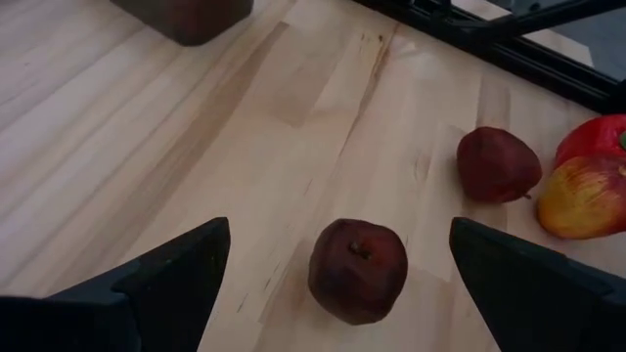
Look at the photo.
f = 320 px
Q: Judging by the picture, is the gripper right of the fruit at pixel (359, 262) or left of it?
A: Left
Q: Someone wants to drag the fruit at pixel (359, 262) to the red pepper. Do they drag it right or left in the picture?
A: Right
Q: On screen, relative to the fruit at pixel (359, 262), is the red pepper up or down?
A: Up
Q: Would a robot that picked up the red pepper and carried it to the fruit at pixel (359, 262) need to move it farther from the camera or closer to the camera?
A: Closer
